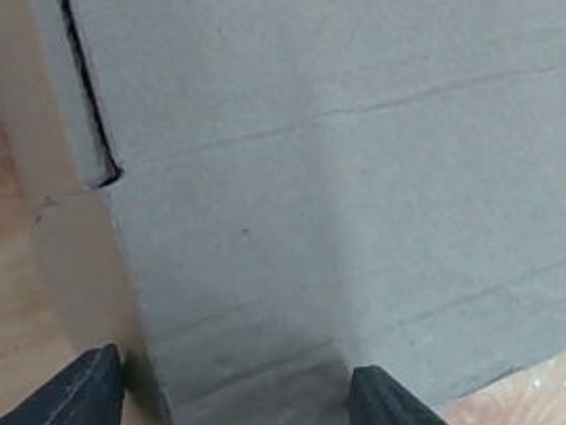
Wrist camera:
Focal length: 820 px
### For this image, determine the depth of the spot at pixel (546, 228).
7 inches.

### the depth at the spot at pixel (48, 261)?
7 inches.

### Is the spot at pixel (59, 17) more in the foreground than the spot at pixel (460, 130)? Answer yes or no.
Yes.

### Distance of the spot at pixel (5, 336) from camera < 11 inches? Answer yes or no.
Yes.

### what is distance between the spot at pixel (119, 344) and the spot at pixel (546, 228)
4 inches.

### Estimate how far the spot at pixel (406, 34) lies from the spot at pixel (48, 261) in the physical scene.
4 inches.

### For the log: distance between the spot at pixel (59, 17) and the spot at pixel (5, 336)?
3 inches.

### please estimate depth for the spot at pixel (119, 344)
6 inches.

